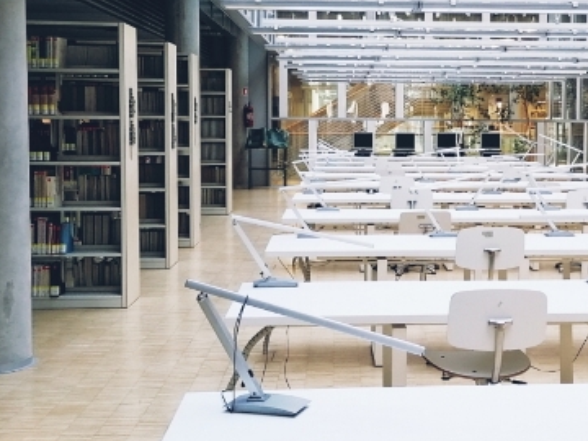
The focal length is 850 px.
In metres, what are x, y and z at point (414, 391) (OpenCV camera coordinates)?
(0.37, 0.51, 2.60)

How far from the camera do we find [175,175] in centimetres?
854

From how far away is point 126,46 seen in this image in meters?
6.76

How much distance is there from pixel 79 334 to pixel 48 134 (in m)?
1.61

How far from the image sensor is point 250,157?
749 inches

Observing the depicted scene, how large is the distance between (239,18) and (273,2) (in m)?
5.99

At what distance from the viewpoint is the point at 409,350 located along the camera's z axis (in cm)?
224

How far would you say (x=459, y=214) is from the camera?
25.8ft

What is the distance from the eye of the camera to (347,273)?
8730 millimetres

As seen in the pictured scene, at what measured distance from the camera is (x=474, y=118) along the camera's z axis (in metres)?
20.1

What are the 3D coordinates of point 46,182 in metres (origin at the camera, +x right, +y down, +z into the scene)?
(-1.85, -0.31, 6.83)

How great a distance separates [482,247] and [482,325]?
1.64m

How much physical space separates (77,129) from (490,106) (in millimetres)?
14869

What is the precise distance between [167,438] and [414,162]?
12.9 metres

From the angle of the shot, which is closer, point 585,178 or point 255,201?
point 585,178

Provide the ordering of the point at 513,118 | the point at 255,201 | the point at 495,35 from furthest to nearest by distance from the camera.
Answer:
the point at 513,118
the point at 255,201
the point at 495,35

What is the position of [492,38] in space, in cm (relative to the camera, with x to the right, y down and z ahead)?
(234, -216, 972)

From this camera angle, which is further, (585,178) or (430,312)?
(585,178)

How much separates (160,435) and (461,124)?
16930 mm

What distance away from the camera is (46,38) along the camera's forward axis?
6609 mm

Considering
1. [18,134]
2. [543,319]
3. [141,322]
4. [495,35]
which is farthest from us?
[495,35]

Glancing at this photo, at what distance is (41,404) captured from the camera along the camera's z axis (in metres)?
4.88
